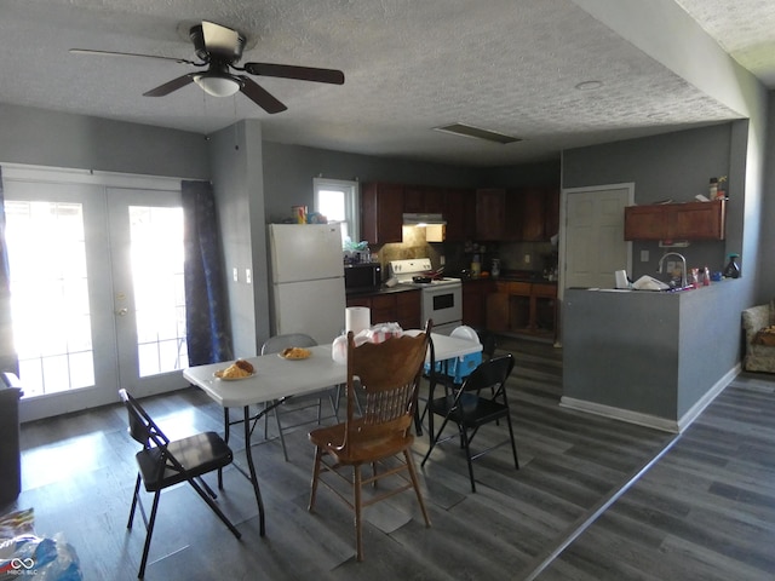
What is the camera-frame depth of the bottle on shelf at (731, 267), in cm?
458.6
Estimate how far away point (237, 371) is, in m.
2.553
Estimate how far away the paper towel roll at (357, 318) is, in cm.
305.3
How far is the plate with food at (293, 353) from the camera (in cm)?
296.9
